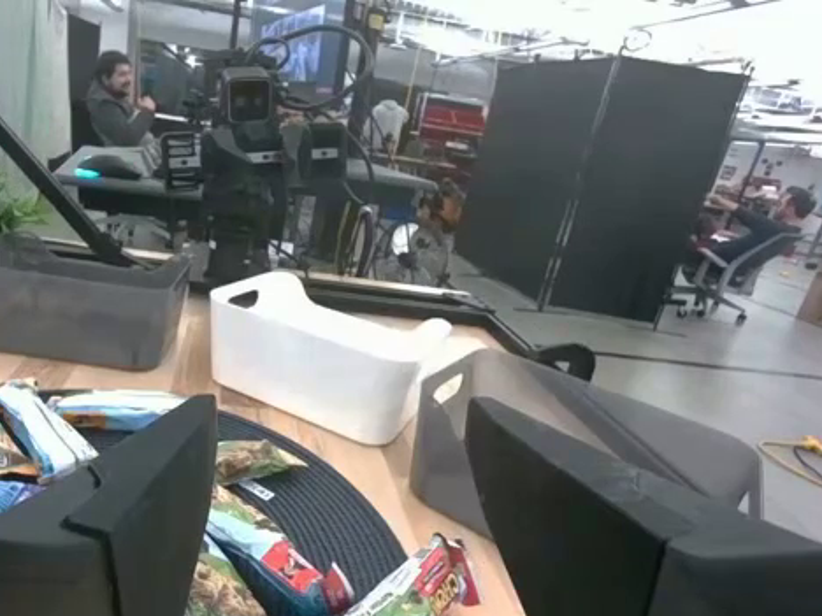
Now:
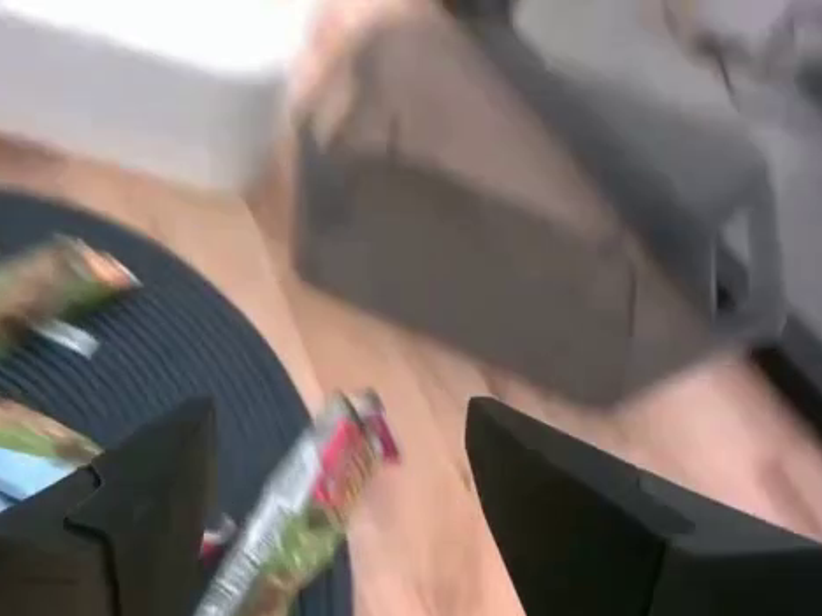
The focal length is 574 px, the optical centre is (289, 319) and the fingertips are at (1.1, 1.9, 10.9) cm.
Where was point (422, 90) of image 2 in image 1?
[502, 392]
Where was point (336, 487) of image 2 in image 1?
[431, 585]
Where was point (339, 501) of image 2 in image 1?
[431, 594]
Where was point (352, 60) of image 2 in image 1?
[457, 362]
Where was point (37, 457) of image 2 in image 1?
[247, 522]
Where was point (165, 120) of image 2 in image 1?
[340, 385]
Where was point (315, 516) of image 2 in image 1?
[415, 596]
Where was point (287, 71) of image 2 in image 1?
[422, 356]
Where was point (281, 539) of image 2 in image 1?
[390, 606]
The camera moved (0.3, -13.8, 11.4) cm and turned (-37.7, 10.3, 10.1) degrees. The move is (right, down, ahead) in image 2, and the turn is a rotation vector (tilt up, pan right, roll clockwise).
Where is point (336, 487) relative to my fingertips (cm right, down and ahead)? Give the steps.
Same point in image 1: (431, 585)
Lens distortion: small
Without the rotation = (431, 585) rotated by (37.7, -10.3, -10.1) degrees = (325, 170)
Shift in y = 170 - 487 = -317 px
Pixels from centre = 170 - 319 = -149 px
Depth = (focal length * move down - pixels from centre * move ahead) / shift = (574 * (-13.8) - (-149) * 11.4) / (-317) = (-7921.2 - (-1698.6)) / (-317) = -6222.6 / (-317) = 19.6 cm
Right of the camera = (x - centre x) * depth / focal length = (336 - 289) * 19.6 / 574 = 1.6 cm
Down from the camera = (y - centre y) * depth / focal length = (487 - 319) * 19.6 / 574 = 5.7 cm
From the fingertips = (right, down, depth) - fingertips = (1.6, 5.7, 19.6) - (1.1, 1.9, 10.9) = (0.5, 3.8, 8.7) cm
Would the fingertips close on that exact spot? no
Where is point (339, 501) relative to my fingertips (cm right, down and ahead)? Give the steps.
Same point in image 1: (431, 594)
Lens distortion: small
Without the rotation = (431, 594) rotated by (37.7, -10.3, -10.1) degrees = (325, 178)
Shift in y = 178 - 501 = -323 px
Pixels from centre = 178 - 319 = -141 px
Depth = (focal length * move down - pixels from centre * move ahead) / shift = (574 * (-13.8) - (-141) * 11.4) / (-323) = (-7921.2 - (-1607.4)) / (-323) = -6313.8 / (-323) = 19.5 cm
Right of the camera = (x - centre x) * depth / focal length = (339 - 289) * 19.5 / 574 = 1.7 cm
Down from the camera = (y - centre y) * depth / focal length = (501 - 319) * 19.5 / 574 = 6.2 cm
From the fingertips = (right, down, depth) - fingertips = (1.7, 6.2, 19.5) - (1.1, 1.9, 10.9) = (0.6, 4.3, 8.6) cm
Would the fingertips close on that exact spot? no
